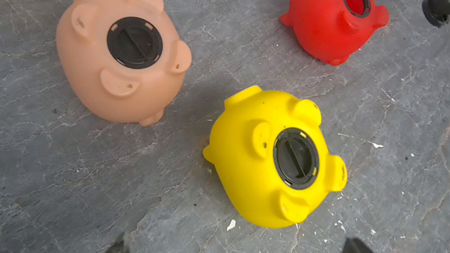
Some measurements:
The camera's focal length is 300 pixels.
### I'm curious how wide the yellow piggy bank at (x=266, y=151) is.
A) 4.4 cm
B) 9.5 cm
B

### Need the closer of the glossy red plastic piggy bank at (x=333, y=16) and the yellow piggy bank at (x=266, y=151) to the camera.
A) the yellow piggy bank
B) the glossy red plastic piggy bank
A

